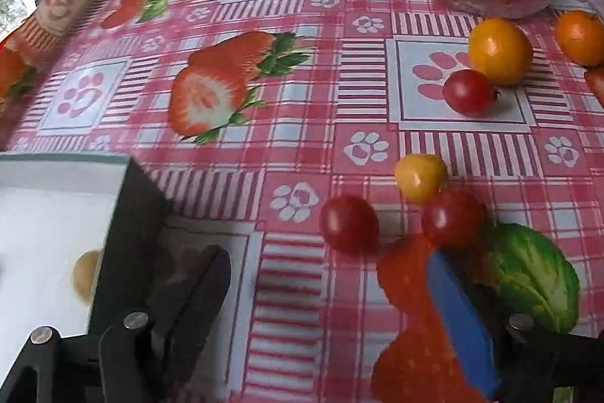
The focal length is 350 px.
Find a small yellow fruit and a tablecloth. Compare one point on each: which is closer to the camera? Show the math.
Small yellow fruit: at (420, 175), depth ≈ 13.0 cm
Tablecloth: at (324, 55), depth ≈ 19.7 cm
Compare the depths: 13.0 < 19.7
Closer to the camera: small yellow fruit
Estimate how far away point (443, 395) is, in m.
0.098
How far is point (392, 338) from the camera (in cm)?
11.3
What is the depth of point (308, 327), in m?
0.118
